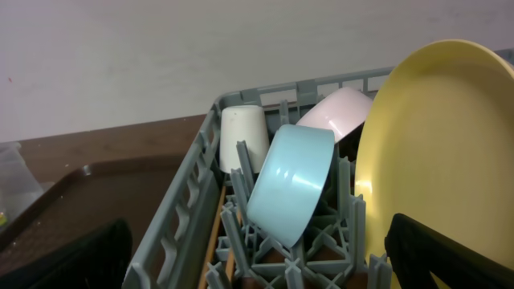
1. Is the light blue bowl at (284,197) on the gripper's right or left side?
Right
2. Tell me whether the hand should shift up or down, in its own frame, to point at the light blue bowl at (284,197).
Down
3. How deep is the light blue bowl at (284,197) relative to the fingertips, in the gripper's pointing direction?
About 9.8 centimetres
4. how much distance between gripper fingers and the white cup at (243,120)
About 24.4 centimetres
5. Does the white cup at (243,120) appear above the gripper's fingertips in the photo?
Yes
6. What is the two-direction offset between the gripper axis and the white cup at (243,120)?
Left 1.5 centimetres, down 4.0 centimetres
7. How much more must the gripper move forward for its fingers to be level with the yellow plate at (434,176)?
About 9.3 centimetres
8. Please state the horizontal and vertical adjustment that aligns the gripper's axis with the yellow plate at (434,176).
Right 13.3 centimetres, down 3.0 centimetres
